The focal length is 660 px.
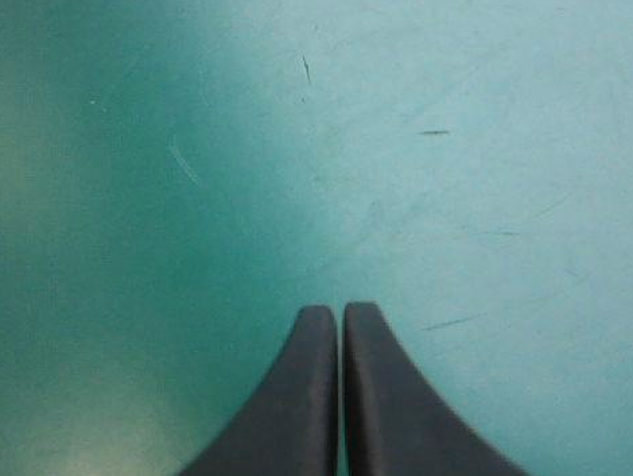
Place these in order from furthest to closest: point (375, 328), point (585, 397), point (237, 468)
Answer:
point (585, 397)
point (375, 328)
point (237, 468)

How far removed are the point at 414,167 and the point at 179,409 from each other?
0.333ft

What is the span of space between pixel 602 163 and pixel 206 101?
0.128m

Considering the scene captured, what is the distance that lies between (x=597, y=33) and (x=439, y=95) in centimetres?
5.6

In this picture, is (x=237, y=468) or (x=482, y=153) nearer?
(x=237, y=468)

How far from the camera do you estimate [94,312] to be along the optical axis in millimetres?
209

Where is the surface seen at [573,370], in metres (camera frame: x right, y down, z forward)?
(0.075, 0.038, 0.198)

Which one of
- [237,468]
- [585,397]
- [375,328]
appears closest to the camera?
[237,468]

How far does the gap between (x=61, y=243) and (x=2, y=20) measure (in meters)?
0.081

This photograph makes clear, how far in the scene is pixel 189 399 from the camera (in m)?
0.203

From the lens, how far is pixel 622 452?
19.3cm

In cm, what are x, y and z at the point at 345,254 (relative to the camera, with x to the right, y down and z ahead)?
(0.9, 0.5, 20.7)

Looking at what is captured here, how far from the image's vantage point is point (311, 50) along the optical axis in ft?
0.715

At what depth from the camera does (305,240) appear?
20.9 cm

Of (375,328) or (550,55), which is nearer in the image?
(375,328)

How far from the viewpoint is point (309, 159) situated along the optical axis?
21.2cm

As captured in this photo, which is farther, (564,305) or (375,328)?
(564,305)

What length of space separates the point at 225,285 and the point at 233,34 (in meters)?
0.084

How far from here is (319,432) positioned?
7.9cm

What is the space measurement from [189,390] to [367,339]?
0.379 feet

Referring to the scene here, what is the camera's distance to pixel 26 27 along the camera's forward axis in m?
0.225

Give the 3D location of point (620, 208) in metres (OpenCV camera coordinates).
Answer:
(0.093, -0.009, 0.204)

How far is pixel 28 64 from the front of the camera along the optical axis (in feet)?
0.732
